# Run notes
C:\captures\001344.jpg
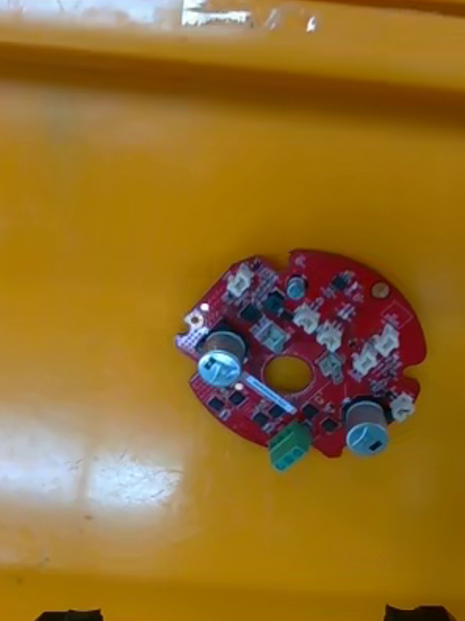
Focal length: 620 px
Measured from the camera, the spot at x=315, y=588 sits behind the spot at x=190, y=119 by 7.7cm.
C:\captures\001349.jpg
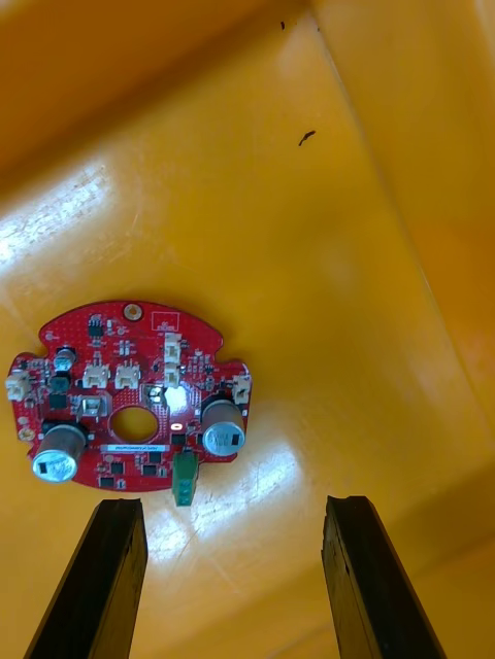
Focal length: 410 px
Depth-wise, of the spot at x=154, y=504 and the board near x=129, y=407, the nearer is the board near x=129, y=407.
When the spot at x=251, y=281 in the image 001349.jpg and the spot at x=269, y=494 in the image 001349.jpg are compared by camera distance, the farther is the spot at x=269, y=494 in the image 001349.jpg.
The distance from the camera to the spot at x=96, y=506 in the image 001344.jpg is 27.4cm.
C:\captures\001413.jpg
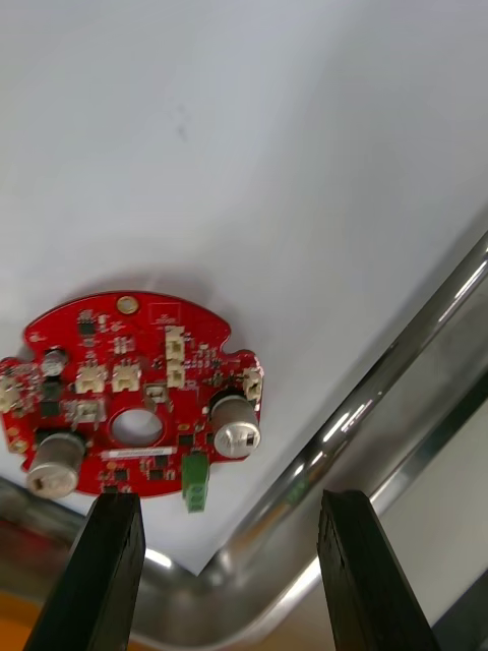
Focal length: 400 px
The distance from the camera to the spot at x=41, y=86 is 11.6cm.
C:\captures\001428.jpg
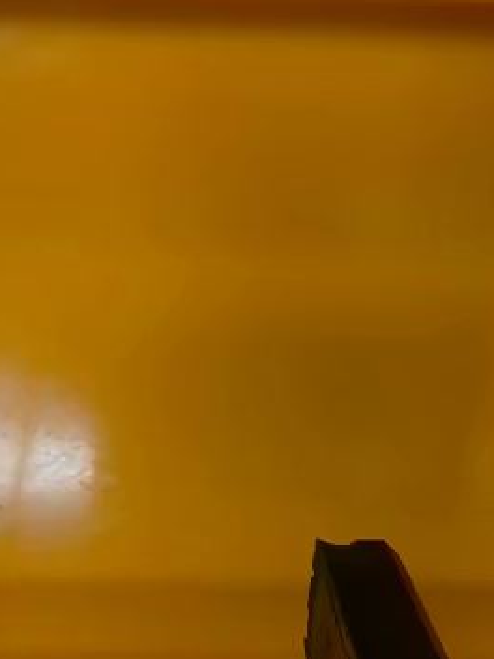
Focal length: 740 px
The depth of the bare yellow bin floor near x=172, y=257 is 24.6cm.
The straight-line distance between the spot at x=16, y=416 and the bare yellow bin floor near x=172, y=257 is 8.4cm.
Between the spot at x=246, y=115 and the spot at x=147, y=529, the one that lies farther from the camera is the spot at x=147, y=529.
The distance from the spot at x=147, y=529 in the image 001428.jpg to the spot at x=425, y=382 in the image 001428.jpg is 12.0cm.
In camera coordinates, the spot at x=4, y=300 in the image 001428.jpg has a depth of 24.5cm.
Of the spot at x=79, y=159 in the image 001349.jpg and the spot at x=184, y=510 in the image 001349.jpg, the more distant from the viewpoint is the spot at x=184, y=510 in the image 001349.jpg.
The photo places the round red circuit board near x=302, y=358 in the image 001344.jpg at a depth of 23.6cm.
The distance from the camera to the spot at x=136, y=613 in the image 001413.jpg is 15.3cm.
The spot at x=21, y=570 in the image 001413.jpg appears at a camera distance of 14.3cm.
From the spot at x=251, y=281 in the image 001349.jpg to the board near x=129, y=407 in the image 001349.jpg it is 6.9cm.
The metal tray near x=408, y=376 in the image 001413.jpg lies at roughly 16.0cm from the camera.
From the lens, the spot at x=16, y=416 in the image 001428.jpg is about 26.7cm away.
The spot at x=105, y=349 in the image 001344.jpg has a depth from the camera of 24.6cm.
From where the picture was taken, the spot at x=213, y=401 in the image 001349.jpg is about 16.1cm away.
